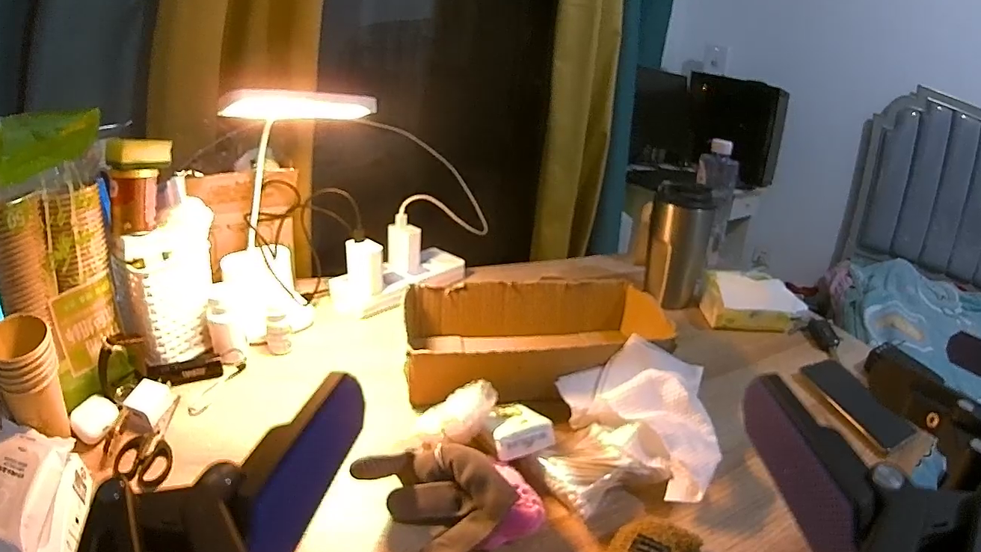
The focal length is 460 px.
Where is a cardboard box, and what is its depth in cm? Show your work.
Pixel: (509, 334)
Endpoints: (408, 344), (673, 335)
Apparent size = sqrt((673 - 408)**2 + (344 - 335)**2) = 265 px
Physical size ~ 28.1 cm
Distance from the camera = focal length * physical size / apparent size = 460 * 28.1 / 265 = 48.8 cm
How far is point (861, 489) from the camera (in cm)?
6.2
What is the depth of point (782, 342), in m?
0.56
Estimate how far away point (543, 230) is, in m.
1.19
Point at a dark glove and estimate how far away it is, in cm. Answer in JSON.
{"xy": [455, 486], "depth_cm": 27.4}
